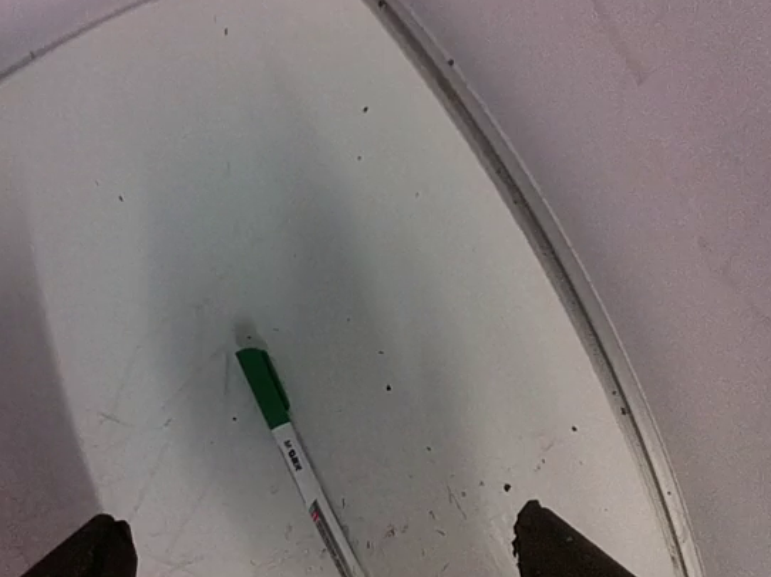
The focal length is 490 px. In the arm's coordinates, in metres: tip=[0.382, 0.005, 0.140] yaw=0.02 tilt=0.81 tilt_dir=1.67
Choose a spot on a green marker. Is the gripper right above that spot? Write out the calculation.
Green marker: at (299, 481)
Where the gripper would land: (350, 501)
Error right in the image ≈ -0.025 m
Error up in the image ≈ 0.010 m
Image right, in the arm's axes = (cos(yaw), sin(yaw)) = (cos(0.02), sin(0.02)) = (1.000, 0.020)
Image up, in the arm's axes = (-sin(yaw), cos(yaw)) = (-0.020, 1.000)
Move = error right × image right + error up × image up = -0.025 × (1.000, 0.020) + 0.010 × (-0.020, 1.000) = (-0.025, 0.009) m
New position = tip + move = (0.382, 0.005) + (-0.025, 0.009) = (0.357, 0.014) m
Distance to move = √((-0.025)² + 0.009²) = 0.027 m
Lined up (within 0.02 m)? 0.027 ≥ 0.02, so no
